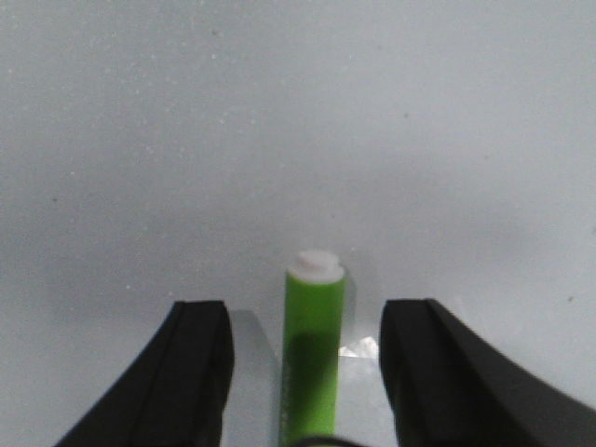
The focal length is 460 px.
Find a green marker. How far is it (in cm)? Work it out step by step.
Position in the image: (315, 283)
Opposite edges: (283, 347), (337, 350)
Size in pixels = sqrt((337 - 283)^2 + (350 - 347)^2) = 54 px
True size: about 1.5 cm
Distance = focal length * true size / size in pixels = 460 * 1.5 / 54 = 12.8 cm
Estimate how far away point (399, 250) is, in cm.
13.1
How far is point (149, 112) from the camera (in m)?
0.12
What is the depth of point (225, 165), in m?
0.13
